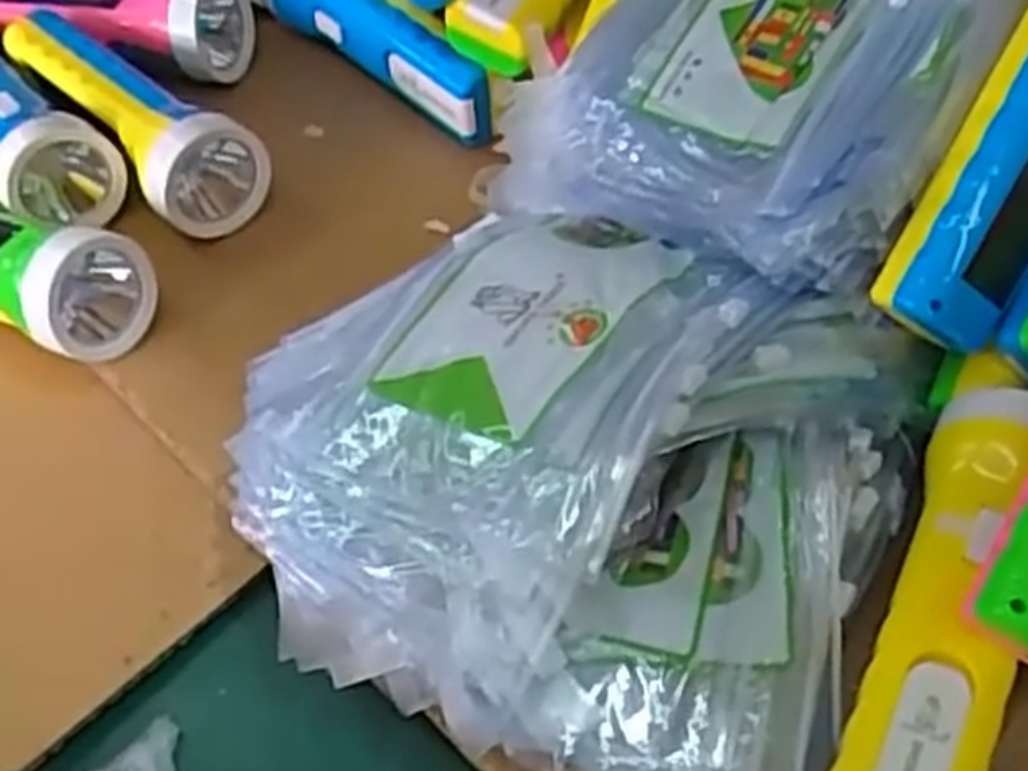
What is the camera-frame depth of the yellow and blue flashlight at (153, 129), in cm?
57.4
